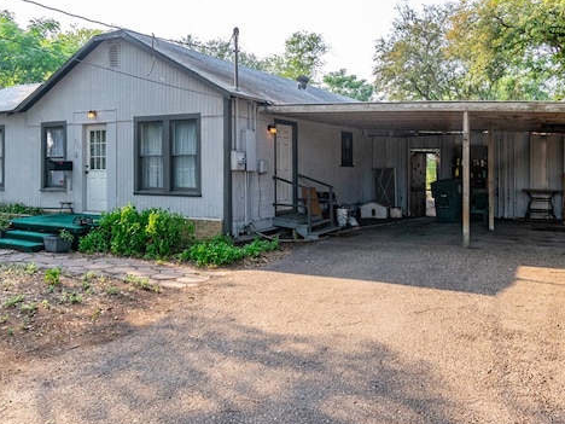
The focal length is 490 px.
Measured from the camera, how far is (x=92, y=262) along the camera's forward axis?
26.0 ft

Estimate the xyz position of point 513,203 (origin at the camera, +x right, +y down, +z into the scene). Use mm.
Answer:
(6675, -248, 13994)

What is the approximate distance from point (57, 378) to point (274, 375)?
62.7 inches

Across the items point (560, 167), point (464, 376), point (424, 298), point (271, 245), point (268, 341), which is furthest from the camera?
point (560, 167)

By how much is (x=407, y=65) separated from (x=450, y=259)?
62.0ft

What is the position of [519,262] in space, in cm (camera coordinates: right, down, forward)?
(372, 79, 764)

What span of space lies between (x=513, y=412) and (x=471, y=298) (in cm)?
270

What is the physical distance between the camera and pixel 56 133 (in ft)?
37.6

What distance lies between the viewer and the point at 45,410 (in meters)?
3.18

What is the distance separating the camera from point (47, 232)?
9646mm

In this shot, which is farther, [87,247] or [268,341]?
[87,247]

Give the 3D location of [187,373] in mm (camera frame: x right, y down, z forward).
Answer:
(-705, 1205, 3731)

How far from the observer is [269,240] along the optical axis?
9.27 metres

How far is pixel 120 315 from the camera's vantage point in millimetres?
5261

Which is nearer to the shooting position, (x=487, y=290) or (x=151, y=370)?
(x=151, y=370)

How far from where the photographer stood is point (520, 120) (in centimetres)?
1041

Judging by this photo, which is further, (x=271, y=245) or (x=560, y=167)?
(x=560, y=167)

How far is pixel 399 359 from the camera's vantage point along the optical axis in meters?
3.92

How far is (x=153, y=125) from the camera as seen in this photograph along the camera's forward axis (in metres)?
9.93

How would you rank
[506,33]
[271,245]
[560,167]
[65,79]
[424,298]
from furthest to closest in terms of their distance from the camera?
[506,33]
[560,167]
[65,79]
[271,245]
[424,298]

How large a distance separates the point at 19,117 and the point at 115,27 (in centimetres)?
451

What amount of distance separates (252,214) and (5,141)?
7109 mm

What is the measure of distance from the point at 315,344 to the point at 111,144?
774 centimetres
